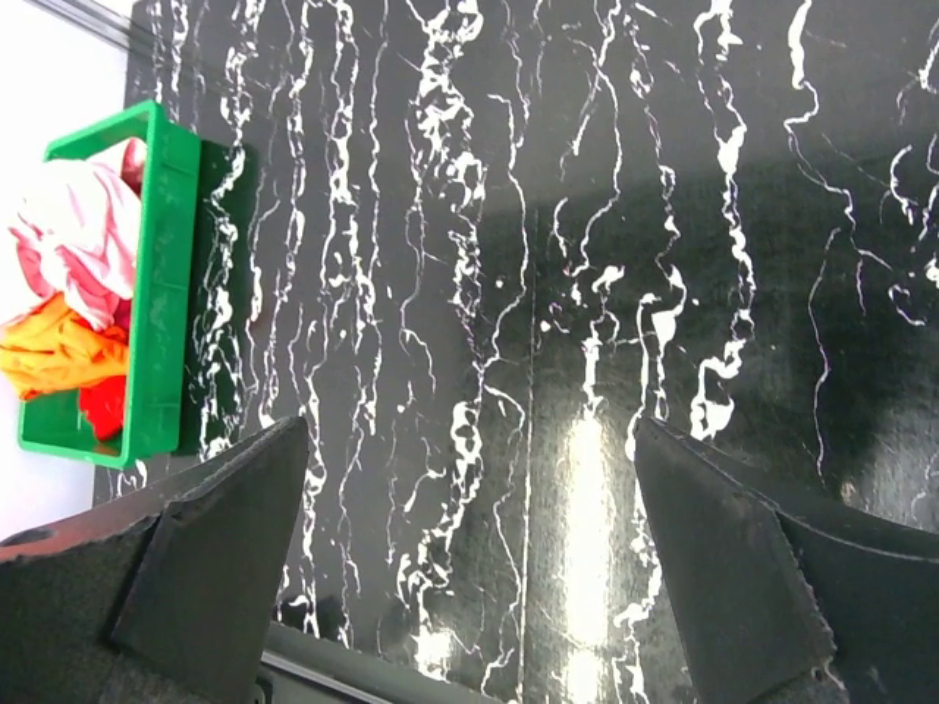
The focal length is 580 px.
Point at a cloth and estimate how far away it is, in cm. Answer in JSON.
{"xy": [50, 352], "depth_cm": 58.8}
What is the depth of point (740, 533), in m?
0.091
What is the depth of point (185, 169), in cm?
60.0
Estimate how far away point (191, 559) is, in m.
0.089
